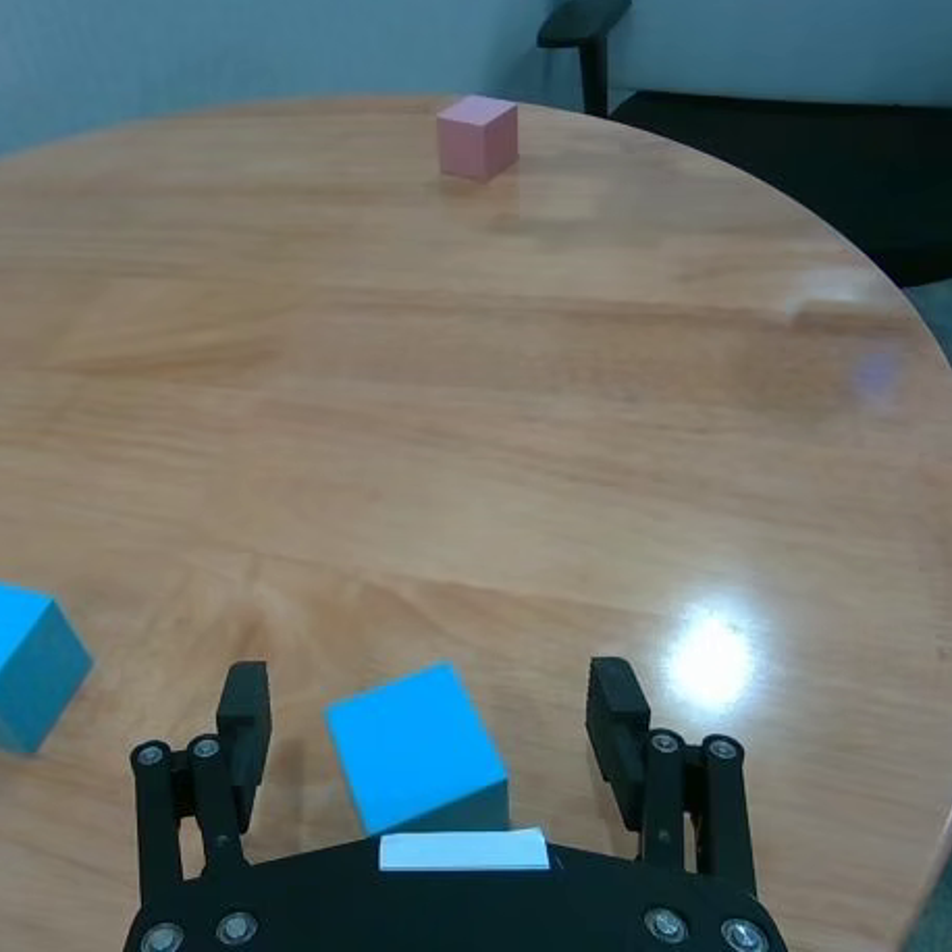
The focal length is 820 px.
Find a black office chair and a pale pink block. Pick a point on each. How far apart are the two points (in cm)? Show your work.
Black office chair: pixel (801, 142), depth: about 111.2 cm
Pale pink block: pixel (477, 138), depth: about 40.6 cm
Gap across the image: about 60.1 cm
Depth gap = 111.2 - 40.6 = 70.6 cm
Straight-line distance = sqrt(gap across the image^2 + depth gap^2) = sqrt(60.1^2 + 70.6^2) = 92.7 cm
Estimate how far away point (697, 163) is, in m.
0.408
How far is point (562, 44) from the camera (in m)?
1.086
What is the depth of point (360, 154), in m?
0.464
